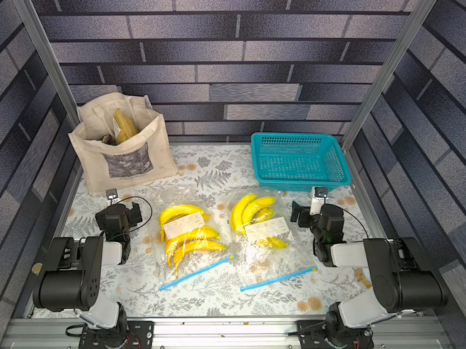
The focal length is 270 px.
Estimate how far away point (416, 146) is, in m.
0.856
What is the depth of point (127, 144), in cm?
84.9
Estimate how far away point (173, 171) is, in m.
1.117
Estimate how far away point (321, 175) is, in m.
1.124
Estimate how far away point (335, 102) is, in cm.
111.1
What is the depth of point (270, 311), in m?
0.798
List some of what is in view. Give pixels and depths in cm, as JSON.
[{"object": "beige canvas tote bag", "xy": [123, 142], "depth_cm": 84.6}, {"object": "aluminium front rail", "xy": [235, 336], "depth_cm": 77.2}, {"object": "yellow item in tote", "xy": [128, 128], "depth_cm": 95.7}, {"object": "teal plastic basket", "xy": [284, 162], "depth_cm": 117.0}]
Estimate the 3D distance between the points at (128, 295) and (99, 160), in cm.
44.8
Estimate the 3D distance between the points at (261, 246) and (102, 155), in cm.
59.8
